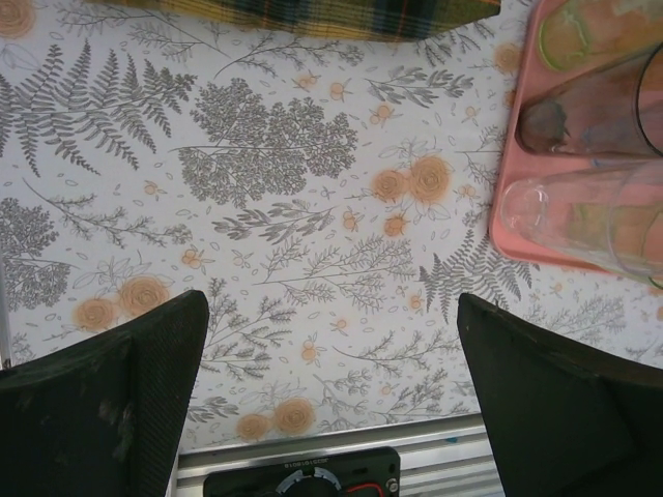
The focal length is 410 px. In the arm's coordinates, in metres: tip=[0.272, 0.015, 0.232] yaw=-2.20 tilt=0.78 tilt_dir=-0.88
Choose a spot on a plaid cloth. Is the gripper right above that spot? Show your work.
Plaid cloth: pixel (357, 20)
Where the gripper would land: (274, 241)
Error right in the image ≈ 0.067 m
Error up in the image ≈ 0.182 m
Image right, in the arm's axes = (cos(yaw), sin(yaw)) = (cos(-2.20), sin(-2.20)) = (-0.589, -0.808)
Image up, in the arm's axes = (-sin(yaw), cos(yaw)) = (0.808, -0.589)
Move = error right * image right + error up * image up = 0.067 * (-0.589, -0.808) + 0.182 * (0.808, -0.589) = (0.108, -0.161) m
Goal = tip + move = (0.272, 0.015) + (0.108, -0.161) = (0.380, -0.146) m
Distance to move = sqrt(0.108^2 + (-0.161)^2) = 0.194 m
Lined up (within 0.02 m)? 0.194 >= 0.02, so no
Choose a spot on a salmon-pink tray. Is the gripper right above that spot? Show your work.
Salmon-pink tray: pixel (537, 78)
Where the gripper would land: (274, 241)
Error right in the image ≈ 0.260 m
Error up in the image ≈ 0.157 m
Image right, in the arm's axes = (cos(yaw), sin(yaw)) = (cos(-2.20), sin(-2.20)) = (-0.589, -0.808)
Image up, in the arm's axes = (-sin(yaw), cos(yaw)) = (0.808, -0.589)
Move = error right * image right + error up * image up = 0.260 * (-0.589, -0.808) + 0.157 * (0.808, -0.589) = (-0.026, -0.303) m
Goal = tip + move = (0.272, 0.015) + (-0.026, -0.303) = (0.246, -0.288) m
Distance to move = sqrt((-0.026)^2 + (-0.303)^2) = 0.304 m
Lined up (within 0.02 m)? 0.304 >= 0.02, so no
